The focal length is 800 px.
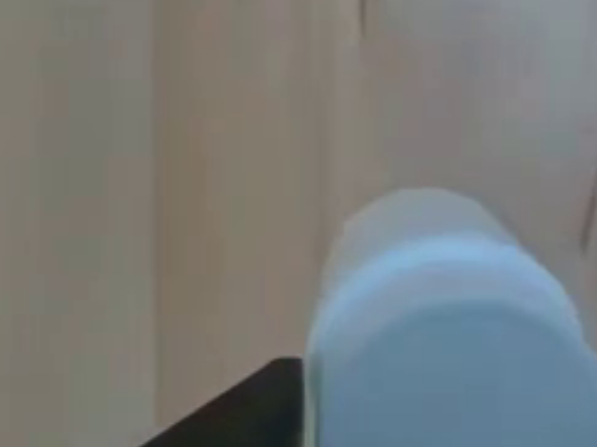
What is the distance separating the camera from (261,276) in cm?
16.2

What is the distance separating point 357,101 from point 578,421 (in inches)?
3.22

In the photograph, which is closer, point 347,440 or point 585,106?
point 347,440

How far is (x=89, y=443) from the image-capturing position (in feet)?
0.562

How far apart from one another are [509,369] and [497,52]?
0.259ft

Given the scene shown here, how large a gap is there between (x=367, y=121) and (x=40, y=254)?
7.0cm

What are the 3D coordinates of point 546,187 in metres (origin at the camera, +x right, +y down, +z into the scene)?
(0.049, -0.007, 0.153)

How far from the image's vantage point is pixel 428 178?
155mm

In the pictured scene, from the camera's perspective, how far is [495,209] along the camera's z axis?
0.155 meters

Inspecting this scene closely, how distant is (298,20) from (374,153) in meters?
0.029

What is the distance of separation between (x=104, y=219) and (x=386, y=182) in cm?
5.6

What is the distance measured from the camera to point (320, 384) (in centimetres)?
9.4

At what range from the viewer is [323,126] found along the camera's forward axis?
0.155 meters

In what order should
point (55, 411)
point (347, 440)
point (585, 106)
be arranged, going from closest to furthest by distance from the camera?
point (347, 440) < point (585, 106) < point (55, 411)

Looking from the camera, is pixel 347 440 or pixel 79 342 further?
pixel 79 342

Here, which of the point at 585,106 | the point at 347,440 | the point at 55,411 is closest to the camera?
the point at 347,440

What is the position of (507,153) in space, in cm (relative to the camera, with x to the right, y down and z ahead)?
(4.1, -1.4, 15.3)

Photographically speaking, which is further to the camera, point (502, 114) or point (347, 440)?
point (502, 114)

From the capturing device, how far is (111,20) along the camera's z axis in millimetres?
155

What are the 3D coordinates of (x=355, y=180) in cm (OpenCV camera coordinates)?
(1.1, -0.8, 15.6)

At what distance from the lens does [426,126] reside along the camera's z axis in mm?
153

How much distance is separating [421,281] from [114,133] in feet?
0.282

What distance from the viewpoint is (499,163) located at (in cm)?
15.3
